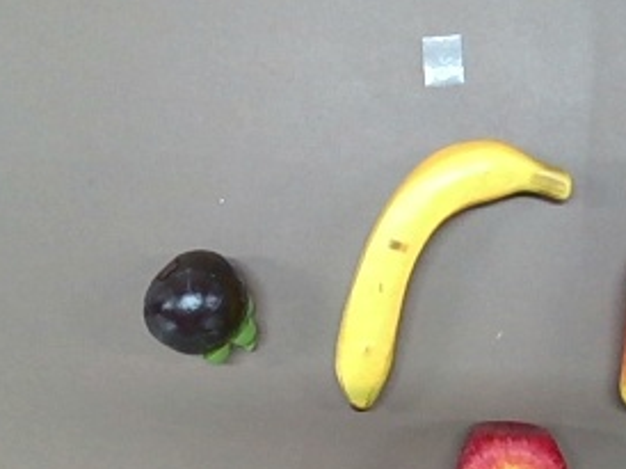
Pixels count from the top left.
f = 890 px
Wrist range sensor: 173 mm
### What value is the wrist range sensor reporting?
The wrist range sensor is reporting 173 mm.

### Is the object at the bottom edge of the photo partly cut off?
Yes, only part of it is in view.

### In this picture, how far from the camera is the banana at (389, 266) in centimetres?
52.1 cm.

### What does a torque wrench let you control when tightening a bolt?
It lets you control how much turning force is applied to the bolt.

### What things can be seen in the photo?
A banana, a dark purple round fruit with green leaves, a red object, a small piece of shiny tape, and part of something at the right edge

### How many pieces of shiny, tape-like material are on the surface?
There is one shiny, tape-like piece.

